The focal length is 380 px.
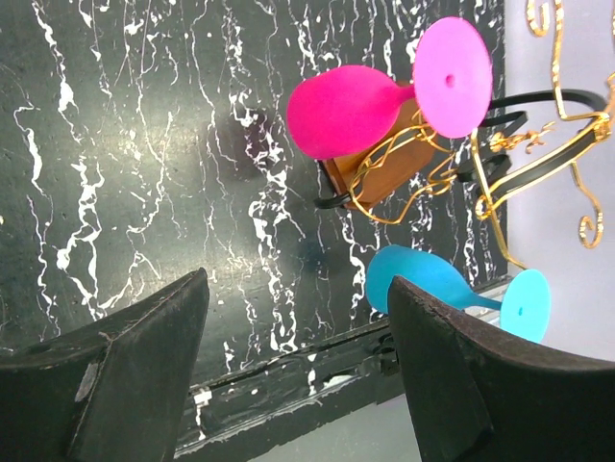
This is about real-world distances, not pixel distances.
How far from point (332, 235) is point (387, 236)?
0.104m

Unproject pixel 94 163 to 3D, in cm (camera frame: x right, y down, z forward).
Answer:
(-21.3, -7.3, 38.7)

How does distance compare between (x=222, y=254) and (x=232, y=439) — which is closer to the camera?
(x=222, y=254)

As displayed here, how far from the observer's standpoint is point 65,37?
0.364 metres

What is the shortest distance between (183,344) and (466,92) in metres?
0.238

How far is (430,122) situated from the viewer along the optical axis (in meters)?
0.236

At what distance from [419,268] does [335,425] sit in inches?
12.94

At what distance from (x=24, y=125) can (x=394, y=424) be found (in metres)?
0.672

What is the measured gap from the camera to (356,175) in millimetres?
448

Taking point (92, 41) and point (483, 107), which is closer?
point (483, 107)

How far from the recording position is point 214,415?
1.581 feet

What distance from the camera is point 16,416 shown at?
5.5 cm

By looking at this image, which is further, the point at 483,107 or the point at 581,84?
the point at 581,84

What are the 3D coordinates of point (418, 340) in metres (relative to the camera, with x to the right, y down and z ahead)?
(0.034, 0.031, 0.109)

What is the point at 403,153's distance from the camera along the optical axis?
57.0 cm

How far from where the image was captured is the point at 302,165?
50.5cm

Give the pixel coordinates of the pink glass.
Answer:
(346,110)

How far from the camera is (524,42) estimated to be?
0.687m
